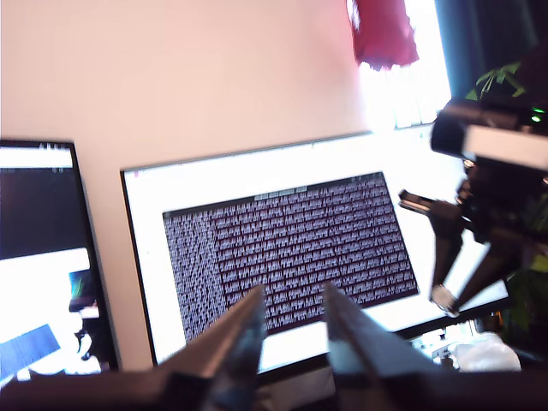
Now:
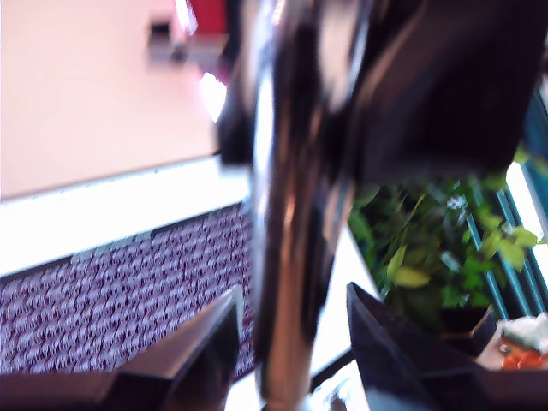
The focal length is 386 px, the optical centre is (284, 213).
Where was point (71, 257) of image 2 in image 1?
[254, 196]
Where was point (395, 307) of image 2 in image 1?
[520, 289]
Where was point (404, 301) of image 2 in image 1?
[529, 285]
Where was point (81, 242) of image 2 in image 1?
[261, 187]
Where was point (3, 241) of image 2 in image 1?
[216, 180]
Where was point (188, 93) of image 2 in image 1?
[349, 76]
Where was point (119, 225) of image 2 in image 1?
[286, 179]
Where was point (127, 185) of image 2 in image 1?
[294, 150]
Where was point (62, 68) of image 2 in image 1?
[256, 57]
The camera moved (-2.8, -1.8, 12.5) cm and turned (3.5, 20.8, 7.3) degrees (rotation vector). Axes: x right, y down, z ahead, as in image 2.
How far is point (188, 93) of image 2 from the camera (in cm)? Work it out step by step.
Same point in image 1: (349, 76)
Lens distortion: small
Without the rotation = (349, 76) rotated by (-3.5, -20.8, -7.3) degrees = (191, 102)
Disparity in y = 102 − 93 = 9 px, too small to triangulate
Depth ≈ 72.8 cm
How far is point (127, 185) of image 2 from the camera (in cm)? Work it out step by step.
Same point in image 1: (294, 150)
Lens distortion: small
Without the rotation = (294, 150) rotated by (-3.5, -20.8, -7.3) degrees = (142, 180)
Disparity in x = 142 − 127 = 15 px
Pixels from centre = 142 − 284 = -142 px
Depth = (focal length × move right − pixels from centre × move ahead) / disparity = (386 × (-2.8) − (-142) × 12.5) / 15 = (-1080.8 − (-1775)) / 15 = 694.2 / 15 = 46.3 cm
